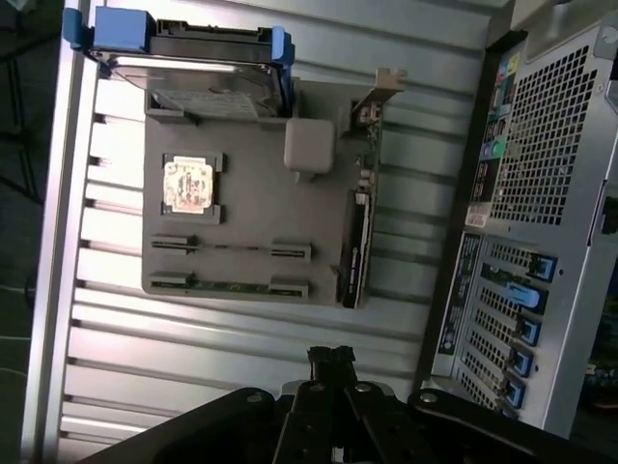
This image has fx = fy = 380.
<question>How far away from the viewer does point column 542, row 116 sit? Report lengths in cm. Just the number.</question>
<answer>26.1</answer>
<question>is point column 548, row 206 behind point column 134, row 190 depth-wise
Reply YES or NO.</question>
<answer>NO</answer>
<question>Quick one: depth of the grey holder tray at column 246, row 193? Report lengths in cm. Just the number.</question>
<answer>35.3</answer>
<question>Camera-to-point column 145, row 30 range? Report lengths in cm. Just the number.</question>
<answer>19.4</answer>
